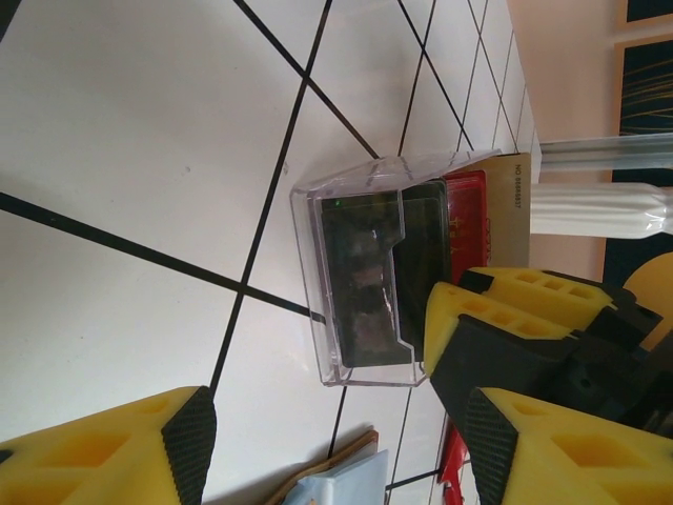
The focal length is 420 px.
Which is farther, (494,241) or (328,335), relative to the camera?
(494,241)

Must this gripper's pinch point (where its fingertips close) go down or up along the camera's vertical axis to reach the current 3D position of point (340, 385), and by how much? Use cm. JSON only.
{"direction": "down", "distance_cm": 4.0}

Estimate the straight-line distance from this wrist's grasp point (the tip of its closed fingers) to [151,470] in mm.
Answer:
42

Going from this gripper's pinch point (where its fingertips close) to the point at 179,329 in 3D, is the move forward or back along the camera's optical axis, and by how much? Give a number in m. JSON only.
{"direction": "forward", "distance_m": 0.051}

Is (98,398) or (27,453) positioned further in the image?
(98,398)

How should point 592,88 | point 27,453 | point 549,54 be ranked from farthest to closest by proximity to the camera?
point 592,88
point 549,54
point 27,453

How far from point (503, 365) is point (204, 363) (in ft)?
0.35

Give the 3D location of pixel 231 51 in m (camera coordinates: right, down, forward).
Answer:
(-0.038, -0.076, 0.154)

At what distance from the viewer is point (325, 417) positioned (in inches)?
8.86

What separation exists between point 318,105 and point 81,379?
14.9 centimetres

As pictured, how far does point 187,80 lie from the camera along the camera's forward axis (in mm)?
139

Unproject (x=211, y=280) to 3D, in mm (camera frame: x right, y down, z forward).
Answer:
(-46, 9, 155)

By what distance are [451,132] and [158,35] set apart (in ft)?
0.89

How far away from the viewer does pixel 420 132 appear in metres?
0.30

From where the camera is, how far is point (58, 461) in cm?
6.5

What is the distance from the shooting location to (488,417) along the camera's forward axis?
0.266ft

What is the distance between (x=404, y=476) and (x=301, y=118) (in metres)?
0.28

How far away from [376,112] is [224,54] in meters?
0.11

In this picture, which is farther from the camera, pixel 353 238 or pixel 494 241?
pixel 494 241

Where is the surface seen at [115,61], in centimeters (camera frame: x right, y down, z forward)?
(-6.4, -5.6, 12.0)

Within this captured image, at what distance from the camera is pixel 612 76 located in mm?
577

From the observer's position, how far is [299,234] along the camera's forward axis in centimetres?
19.5

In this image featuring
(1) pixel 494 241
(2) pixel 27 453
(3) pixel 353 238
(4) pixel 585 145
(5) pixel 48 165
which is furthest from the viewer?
(4) pixel 585 145

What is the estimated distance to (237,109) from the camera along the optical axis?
0.16m

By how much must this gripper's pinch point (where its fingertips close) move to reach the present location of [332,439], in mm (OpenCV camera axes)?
(-2, 69, 139)

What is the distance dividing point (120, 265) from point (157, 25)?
2.98 inches

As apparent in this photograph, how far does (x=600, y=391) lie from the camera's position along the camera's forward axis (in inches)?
4.90
